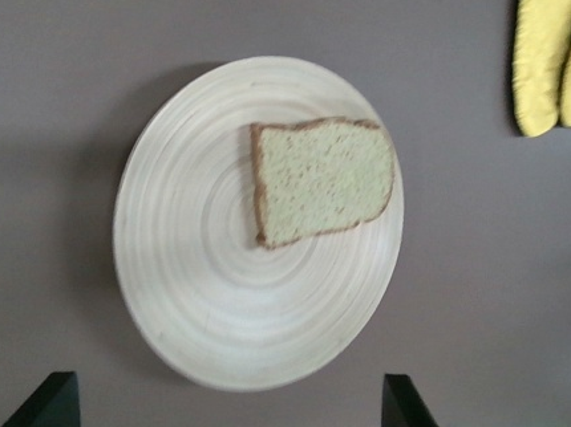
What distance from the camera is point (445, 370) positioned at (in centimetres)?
69.2

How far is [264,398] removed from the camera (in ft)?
1.768

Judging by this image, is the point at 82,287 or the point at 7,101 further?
the point at 82,287

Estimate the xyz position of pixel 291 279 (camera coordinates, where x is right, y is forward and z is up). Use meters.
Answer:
(0.005, 0.511, -0.065)

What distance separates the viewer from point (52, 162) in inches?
15.52

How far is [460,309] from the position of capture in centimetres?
69.1

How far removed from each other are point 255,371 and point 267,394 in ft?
0.231

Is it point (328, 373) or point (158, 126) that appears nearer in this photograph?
point (158, 126)

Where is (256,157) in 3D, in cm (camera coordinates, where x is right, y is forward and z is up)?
(-2.6, 46.0, 5.0)

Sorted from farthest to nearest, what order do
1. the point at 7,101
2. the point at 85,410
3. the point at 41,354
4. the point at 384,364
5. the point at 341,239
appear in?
the point at 384,364, the point at 341,239, the point at 85,410, the point at 41,354, the point at 7,101

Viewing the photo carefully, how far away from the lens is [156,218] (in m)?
0.416

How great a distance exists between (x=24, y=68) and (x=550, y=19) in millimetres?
645

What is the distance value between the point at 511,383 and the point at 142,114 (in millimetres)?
672

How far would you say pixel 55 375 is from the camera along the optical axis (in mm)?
143

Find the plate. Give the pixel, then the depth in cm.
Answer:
[207,284], 46.0 cm

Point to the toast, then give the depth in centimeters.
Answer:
(320, 181), 48.7 centimeters

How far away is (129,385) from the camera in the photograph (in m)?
0.454

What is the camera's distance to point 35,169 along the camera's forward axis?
38.7 centimetres

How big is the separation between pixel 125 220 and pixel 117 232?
1.1cm
